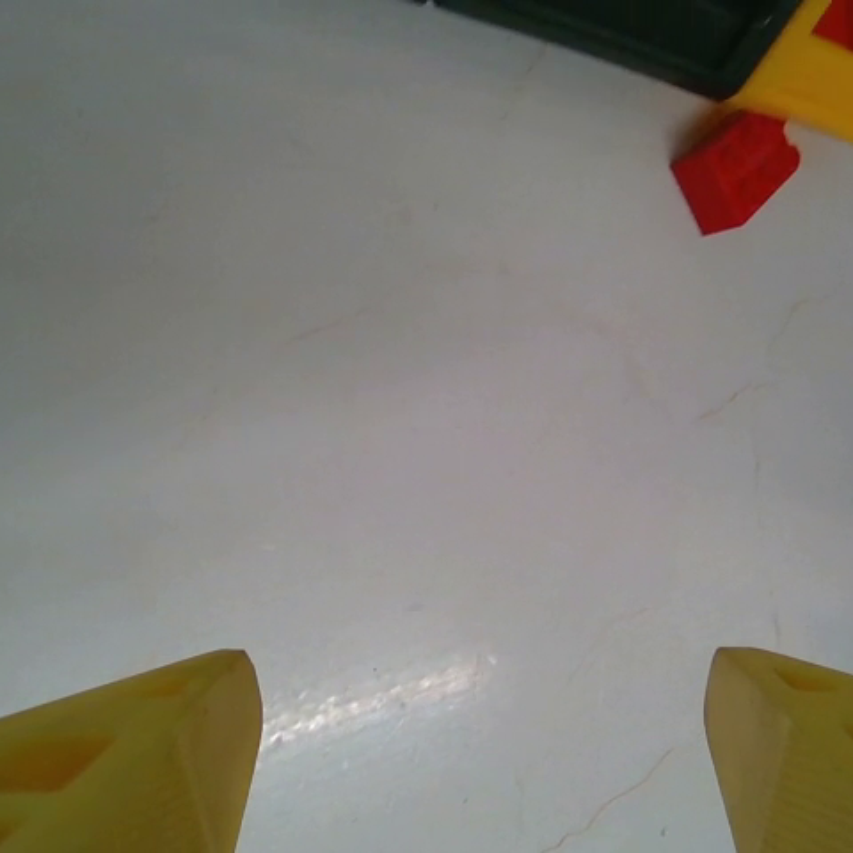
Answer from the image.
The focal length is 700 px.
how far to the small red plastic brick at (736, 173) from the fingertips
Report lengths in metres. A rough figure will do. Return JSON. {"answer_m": 0.24}
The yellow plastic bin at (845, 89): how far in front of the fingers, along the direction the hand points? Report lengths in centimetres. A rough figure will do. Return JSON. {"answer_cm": 23}
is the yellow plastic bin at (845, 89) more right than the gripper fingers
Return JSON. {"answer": true}
